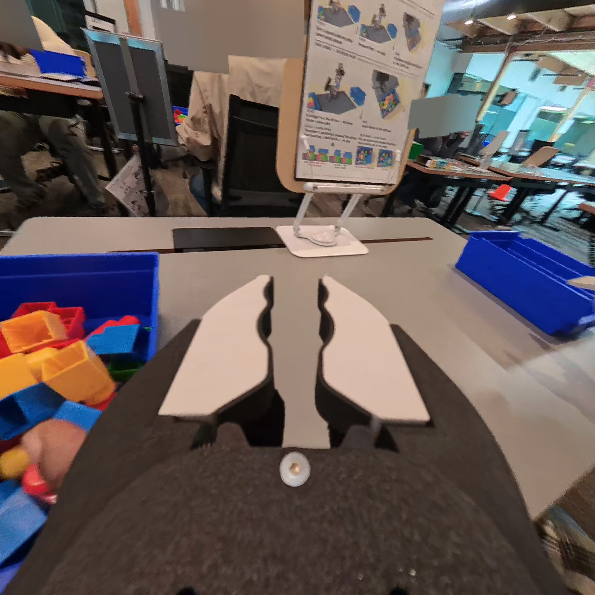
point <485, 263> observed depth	0.623 m
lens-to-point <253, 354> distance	0.080 m
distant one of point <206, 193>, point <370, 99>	Point <206, 193>
